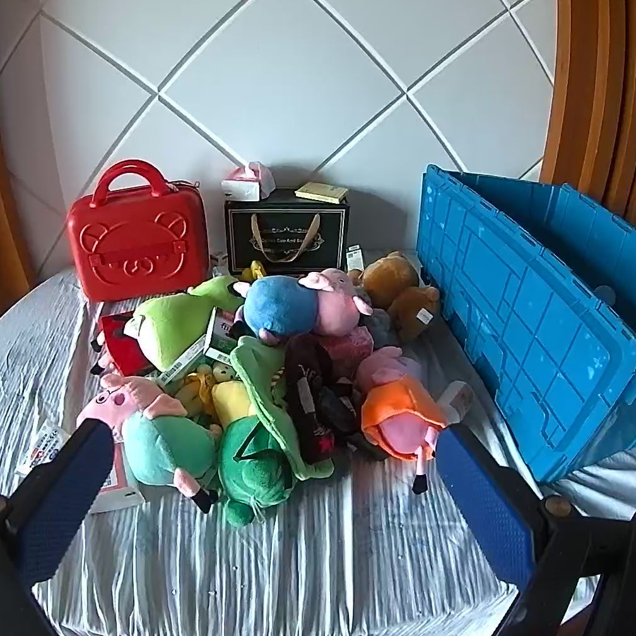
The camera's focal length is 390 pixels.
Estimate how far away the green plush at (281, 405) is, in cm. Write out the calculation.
Real size ≈ 19.7 cm
Edges: (248, 336), (316, 478)
Apparent size = √((316 − 248)² + (478 − 336)²) = 157 px
Distance = focal length × real size / apparent size = 390 × 19.7 / 157 = 48.9 cm
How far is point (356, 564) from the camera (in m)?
0.392
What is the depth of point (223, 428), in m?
0.483
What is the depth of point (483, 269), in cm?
55.4
